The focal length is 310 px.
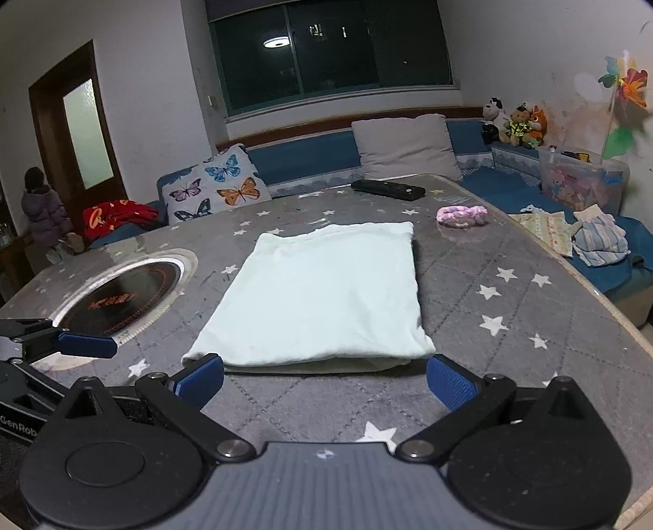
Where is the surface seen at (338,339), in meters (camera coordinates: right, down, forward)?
(0.008, 0.049, 0.204)

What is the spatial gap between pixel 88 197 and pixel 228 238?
258.1cm

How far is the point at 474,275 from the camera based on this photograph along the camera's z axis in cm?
28.6

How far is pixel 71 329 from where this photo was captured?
346 millimetres

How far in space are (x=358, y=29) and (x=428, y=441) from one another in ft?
10.005

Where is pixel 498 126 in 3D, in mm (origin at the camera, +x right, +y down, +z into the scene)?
(1141, -940, 1731)

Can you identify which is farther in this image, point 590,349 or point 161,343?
point 161,343

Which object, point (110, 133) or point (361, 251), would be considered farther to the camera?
point (110, 133)

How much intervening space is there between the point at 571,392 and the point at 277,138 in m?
2.337

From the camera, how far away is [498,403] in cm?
6.7

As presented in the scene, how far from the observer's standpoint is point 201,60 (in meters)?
1.925

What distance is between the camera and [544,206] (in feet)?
3.707

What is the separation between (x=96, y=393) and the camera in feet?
0.205

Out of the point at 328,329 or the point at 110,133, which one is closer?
the point at 328,329

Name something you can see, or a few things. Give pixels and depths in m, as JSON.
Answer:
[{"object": "table", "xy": [515, 310], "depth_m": 0.229}]

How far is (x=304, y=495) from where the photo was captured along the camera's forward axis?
0.041 m

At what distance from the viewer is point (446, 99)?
236.1 centimetres

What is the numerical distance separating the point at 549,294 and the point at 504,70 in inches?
84.95
